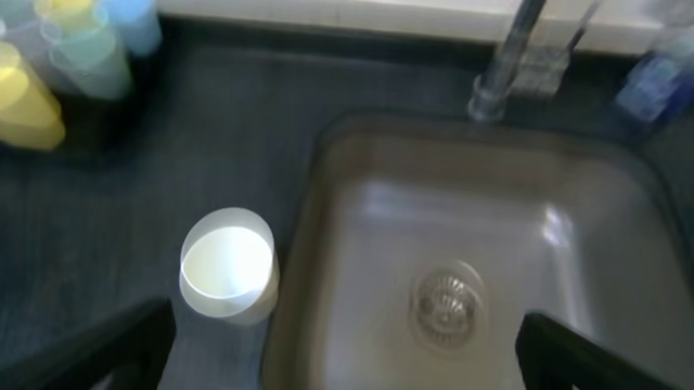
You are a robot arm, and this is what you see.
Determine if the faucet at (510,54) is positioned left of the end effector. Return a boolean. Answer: false
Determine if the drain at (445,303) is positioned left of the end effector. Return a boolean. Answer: false
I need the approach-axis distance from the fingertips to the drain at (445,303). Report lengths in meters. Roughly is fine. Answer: 0.20 meters
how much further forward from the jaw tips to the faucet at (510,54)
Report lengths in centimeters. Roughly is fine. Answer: 33 centimeters
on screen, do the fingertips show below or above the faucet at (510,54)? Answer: below
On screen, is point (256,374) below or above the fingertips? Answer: below
